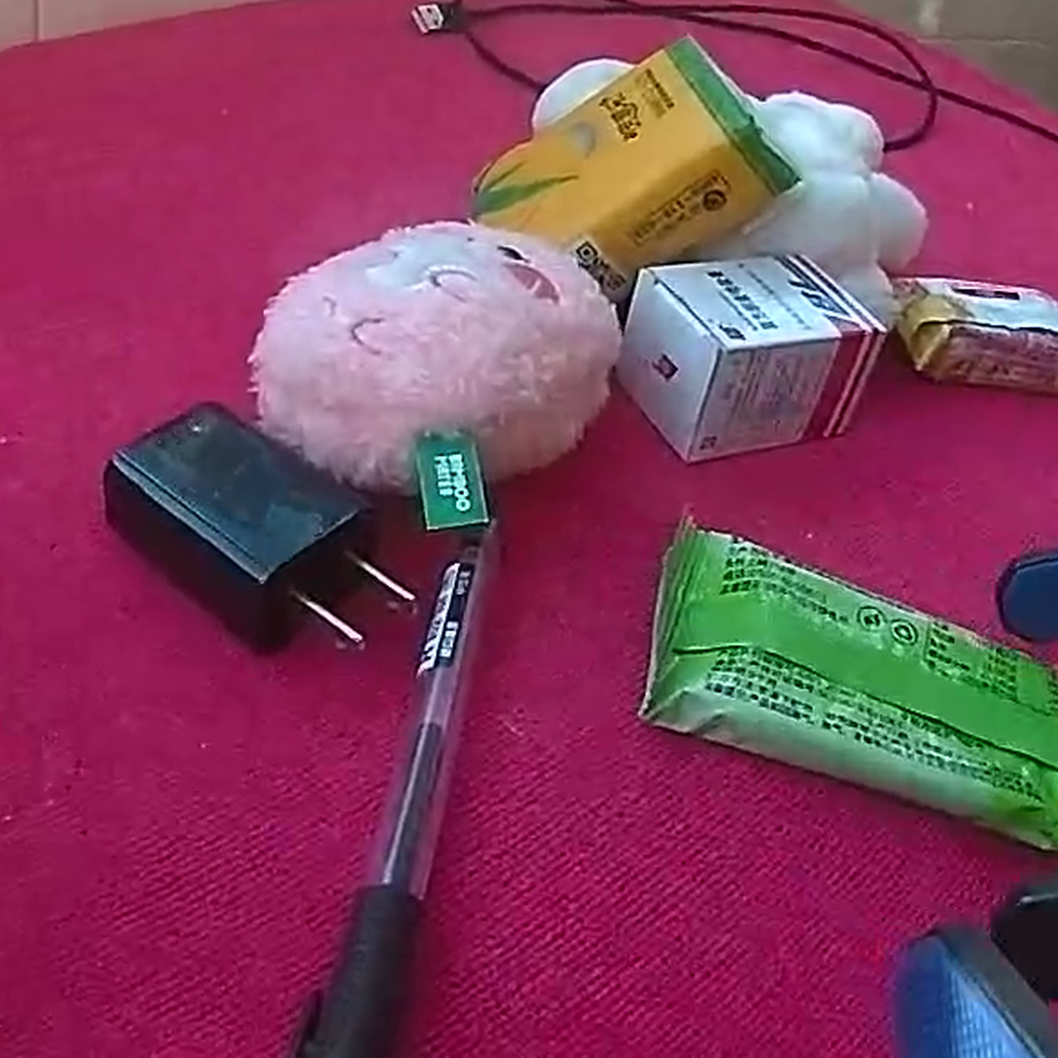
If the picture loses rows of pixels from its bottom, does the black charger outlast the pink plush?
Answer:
no
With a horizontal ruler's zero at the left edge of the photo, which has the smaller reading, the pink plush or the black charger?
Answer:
the black charger
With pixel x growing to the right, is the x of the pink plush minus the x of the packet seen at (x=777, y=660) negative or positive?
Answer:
negative
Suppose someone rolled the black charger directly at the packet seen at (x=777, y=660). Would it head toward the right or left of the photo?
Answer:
right
